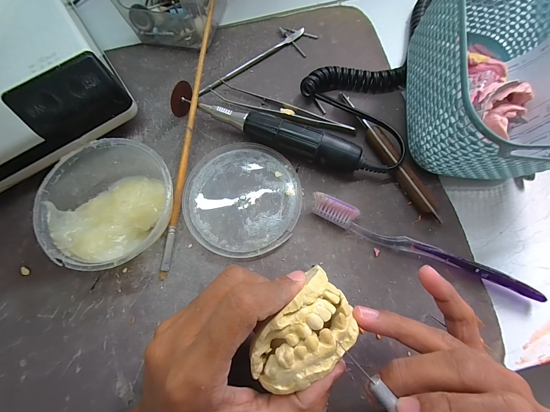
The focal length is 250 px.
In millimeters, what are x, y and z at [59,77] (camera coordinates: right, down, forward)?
(-164, -98, 188)

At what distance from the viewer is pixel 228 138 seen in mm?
243

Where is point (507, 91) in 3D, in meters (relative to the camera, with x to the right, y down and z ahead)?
(0.181, -0.089, 0.191)

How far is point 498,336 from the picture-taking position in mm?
190

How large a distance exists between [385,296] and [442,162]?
0.116 meters

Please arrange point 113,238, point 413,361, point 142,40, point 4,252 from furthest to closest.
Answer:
point 142,40
point 4,252
point 113,238
point 413,361

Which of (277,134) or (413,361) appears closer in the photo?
(413,361)

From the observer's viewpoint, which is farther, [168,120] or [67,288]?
[168,120]

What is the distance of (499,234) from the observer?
215 millimetres

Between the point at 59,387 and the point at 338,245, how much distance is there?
24.2 centimetres

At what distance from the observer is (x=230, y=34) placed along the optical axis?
27.7 centimetres

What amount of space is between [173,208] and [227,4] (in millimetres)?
252

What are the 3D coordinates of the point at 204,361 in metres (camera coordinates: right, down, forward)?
(-0.030, 0.067, 0.106)

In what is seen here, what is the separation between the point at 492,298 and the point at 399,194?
10.7 centimetres

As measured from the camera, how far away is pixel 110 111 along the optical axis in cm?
21.3

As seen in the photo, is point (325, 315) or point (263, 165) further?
point (263, 165)

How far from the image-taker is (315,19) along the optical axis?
0.280m

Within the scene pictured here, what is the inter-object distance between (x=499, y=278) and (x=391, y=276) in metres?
0.079

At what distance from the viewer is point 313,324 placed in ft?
0.418

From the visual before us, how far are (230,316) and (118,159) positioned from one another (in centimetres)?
20.7

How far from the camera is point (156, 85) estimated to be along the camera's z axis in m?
0.262

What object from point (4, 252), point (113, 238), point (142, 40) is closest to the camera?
point (113, 238)

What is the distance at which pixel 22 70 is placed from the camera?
0.184 m
